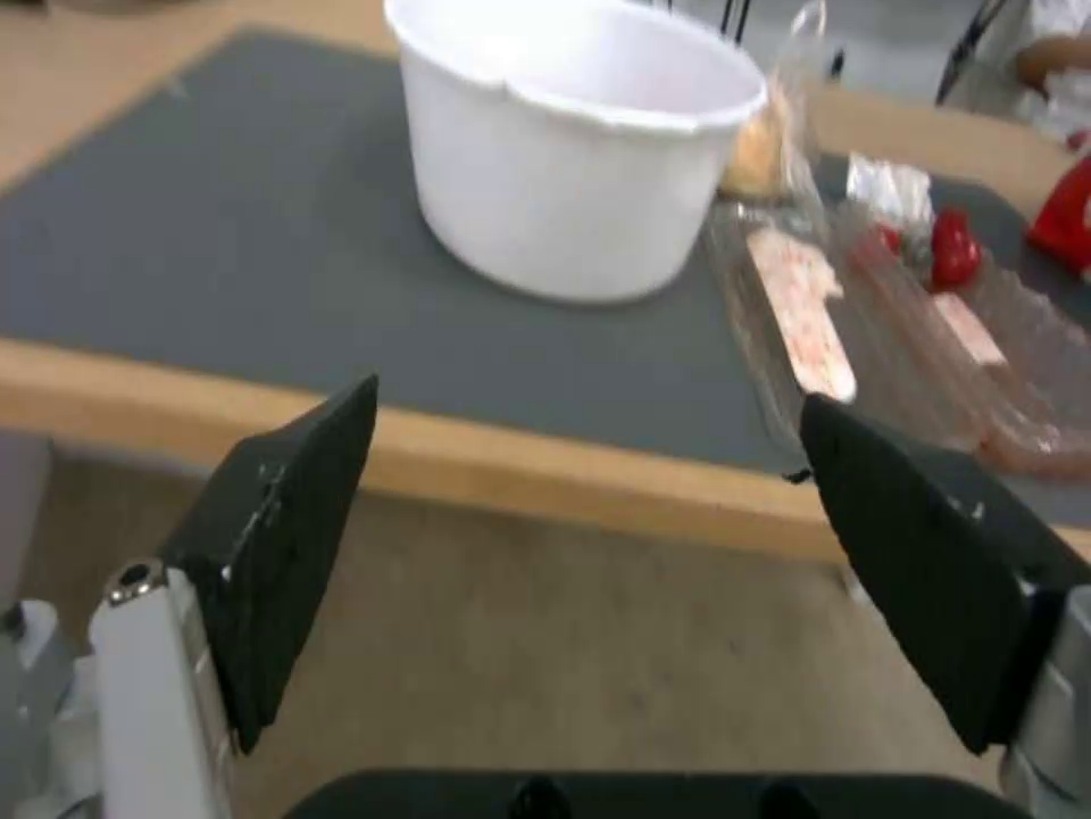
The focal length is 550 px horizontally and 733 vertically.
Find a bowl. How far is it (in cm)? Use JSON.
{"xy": [575, 141], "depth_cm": 25.8}
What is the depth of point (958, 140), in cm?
69.7
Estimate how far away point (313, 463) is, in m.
0.096
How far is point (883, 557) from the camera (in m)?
0.098
